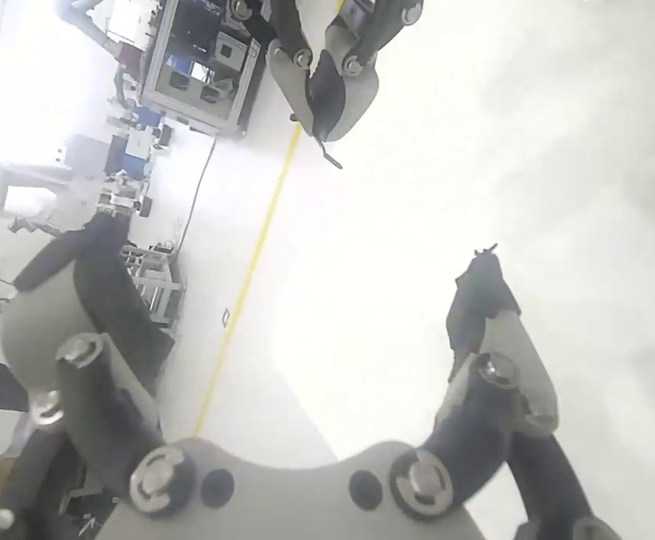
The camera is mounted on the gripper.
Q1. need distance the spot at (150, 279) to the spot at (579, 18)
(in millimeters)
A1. 3933 millimeters.

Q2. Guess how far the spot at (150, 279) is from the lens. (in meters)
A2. 3.572 meters.

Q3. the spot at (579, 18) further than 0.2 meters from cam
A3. Yes.

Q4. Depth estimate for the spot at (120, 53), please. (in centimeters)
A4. 272.5 centimeters.

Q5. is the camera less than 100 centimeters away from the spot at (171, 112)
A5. No.

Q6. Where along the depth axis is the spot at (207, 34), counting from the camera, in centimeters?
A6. 281.3 centimeters.

